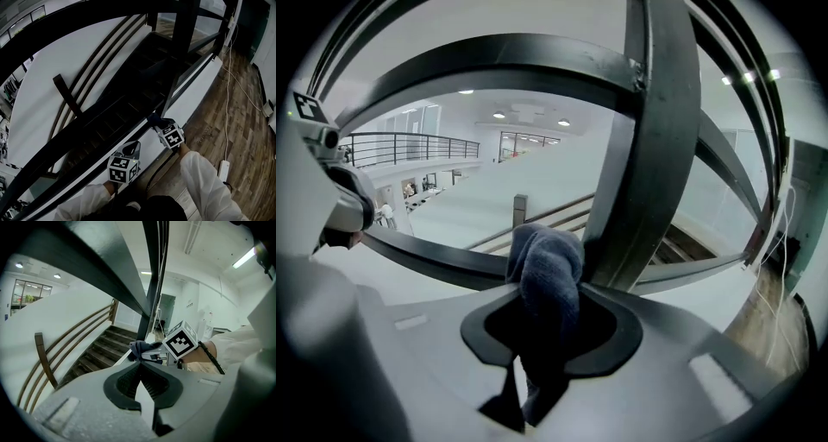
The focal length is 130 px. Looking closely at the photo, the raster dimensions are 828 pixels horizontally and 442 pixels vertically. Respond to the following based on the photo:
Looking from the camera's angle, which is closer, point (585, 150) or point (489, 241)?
point (585, 150)

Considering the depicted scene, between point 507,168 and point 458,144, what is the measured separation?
6.129 meters

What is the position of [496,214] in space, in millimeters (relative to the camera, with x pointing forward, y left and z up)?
(1638, 769, 58)

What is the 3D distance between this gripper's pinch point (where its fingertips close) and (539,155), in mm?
1473

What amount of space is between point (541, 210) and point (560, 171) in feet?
1.678

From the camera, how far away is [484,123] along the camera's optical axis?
5.707 metres

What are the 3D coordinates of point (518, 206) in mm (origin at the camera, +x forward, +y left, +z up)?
(1574, 442, 151)

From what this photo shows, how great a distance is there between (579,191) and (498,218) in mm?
1094

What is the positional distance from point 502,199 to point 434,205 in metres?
1.205

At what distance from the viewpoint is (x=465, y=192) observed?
59.43 inches

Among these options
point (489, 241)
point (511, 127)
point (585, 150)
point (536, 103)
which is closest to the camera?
point (585, 150)

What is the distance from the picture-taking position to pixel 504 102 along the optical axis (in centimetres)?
471.6

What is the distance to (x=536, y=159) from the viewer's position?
1378 mm

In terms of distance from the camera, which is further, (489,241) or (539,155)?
(489,241)

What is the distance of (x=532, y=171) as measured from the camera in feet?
4.703

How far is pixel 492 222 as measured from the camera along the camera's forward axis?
1693 millimetres

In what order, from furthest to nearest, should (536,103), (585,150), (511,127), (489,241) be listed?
1. (511,127)
2. (536,103)
3. (489,241)
4. (585,150)

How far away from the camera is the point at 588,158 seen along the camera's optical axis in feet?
4.522

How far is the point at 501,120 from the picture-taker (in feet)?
18.774

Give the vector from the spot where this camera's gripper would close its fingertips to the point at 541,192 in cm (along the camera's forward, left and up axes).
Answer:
(142.9, 14.3, 36.4)

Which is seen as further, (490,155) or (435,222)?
(490,155)

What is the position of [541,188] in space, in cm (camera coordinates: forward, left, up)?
(151.5, 14.8, 35.9)

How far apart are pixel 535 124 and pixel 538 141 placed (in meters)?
0.979

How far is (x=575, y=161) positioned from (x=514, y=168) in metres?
0.702

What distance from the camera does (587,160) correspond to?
1387 mm

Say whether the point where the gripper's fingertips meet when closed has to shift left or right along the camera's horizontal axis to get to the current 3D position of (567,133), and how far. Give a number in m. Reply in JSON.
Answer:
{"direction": "right", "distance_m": 0.708}

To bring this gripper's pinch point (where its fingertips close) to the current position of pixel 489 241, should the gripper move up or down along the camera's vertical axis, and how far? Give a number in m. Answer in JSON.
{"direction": "down", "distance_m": 0.280}
